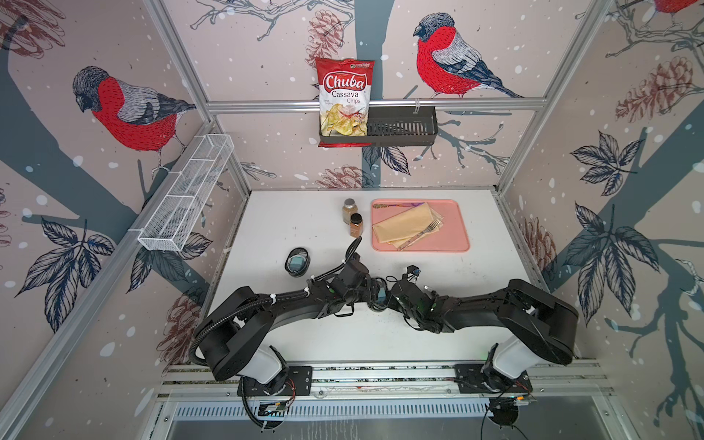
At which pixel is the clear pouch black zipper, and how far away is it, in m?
(297, 261), 0.962 m
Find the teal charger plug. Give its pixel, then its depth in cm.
(296, 263), 95.7 cm
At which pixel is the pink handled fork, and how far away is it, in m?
(434, 224), 1.076 m
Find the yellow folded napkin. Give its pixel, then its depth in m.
(399, 224), 1.092 m
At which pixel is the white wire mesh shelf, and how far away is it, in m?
(167, 227), 0.709 m
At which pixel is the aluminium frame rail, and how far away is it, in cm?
(212, 105), 93.9 cm
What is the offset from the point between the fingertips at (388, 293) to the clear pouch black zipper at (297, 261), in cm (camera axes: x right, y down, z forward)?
-32.4, -9.6, 5.5
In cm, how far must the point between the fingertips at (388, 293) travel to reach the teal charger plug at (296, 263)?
34.2
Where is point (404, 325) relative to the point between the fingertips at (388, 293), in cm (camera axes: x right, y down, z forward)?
4.2, 8.4, -6.1
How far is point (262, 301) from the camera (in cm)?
49.0
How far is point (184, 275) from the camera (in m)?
0.85
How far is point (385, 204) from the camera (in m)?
1.16
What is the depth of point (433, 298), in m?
0.72
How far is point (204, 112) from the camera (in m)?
0.94
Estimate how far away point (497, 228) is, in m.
1.10
